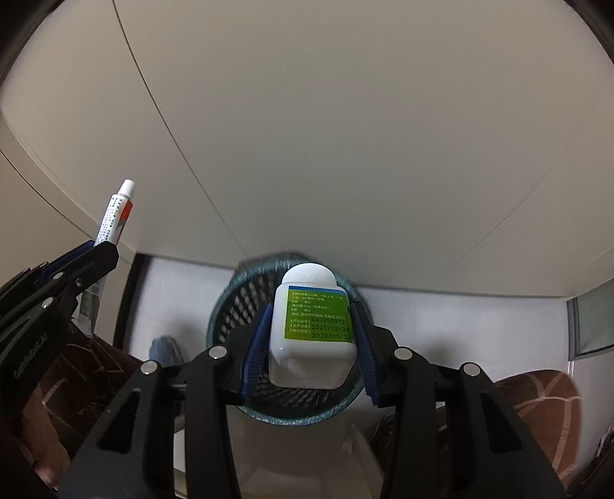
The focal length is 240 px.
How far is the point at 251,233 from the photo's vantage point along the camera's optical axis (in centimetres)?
37.2

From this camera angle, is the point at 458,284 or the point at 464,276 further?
the point at 458,284

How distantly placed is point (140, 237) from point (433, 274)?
2.203ft

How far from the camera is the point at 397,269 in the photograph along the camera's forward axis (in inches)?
16.40

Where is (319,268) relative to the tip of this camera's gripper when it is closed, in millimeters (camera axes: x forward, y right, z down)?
(11, 2, -25)

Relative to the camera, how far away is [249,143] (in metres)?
0.197

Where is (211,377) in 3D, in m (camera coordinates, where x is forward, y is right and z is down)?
(0.064, -0.033, 0.041)

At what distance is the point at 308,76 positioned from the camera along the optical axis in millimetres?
131

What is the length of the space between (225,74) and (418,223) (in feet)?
0.866

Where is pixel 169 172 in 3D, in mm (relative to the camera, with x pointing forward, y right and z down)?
(243, -179, -97)

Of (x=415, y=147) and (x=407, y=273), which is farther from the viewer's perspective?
(x=407, y=273)

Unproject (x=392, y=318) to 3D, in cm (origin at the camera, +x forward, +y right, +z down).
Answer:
(60.1, 21.3, 18.5)

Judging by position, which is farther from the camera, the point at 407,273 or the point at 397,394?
the point at 407,273

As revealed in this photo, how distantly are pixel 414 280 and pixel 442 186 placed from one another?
296 mm

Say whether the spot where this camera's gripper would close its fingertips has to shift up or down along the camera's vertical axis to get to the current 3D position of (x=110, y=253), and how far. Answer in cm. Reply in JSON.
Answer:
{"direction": "up", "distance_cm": 3.4}

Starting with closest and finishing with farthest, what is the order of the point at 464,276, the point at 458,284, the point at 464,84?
the point at 464,84, the point at 464,276, the point at 458,284

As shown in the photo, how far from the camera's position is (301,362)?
0.311 ft

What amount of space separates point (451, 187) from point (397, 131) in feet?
0.294

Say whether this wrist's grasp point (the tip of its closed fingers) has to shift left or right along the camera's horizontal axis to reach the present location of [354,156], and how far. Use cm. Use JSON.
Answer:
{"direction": "right", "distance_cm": 3.6}

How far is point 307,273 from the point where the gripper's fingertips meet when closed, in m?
0.025

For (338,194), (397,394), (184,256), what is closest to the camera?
(397,394)

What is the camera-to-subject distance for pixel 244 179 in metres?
0.248

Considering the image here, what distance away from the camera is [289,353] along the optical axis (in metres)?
0.092

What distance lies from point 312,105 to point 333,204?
13.0 centimetres

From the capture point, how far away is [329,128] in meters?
0.173

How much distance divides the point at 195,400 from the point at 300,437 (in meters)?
0.636

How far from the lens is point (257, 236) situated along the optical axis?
37.8cm
